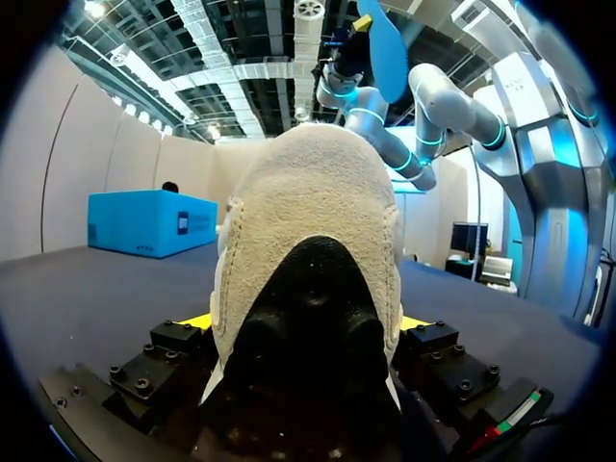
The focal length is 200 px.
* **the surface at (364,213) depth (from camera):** 2.7 in
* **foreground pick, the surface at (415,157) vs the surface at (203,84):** the surface at (415,157)
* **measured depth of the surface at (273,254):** 2.5 in
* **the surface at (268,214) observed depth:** 2.6 in
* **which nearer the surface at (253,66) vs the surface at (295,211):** the surface at (295,211)
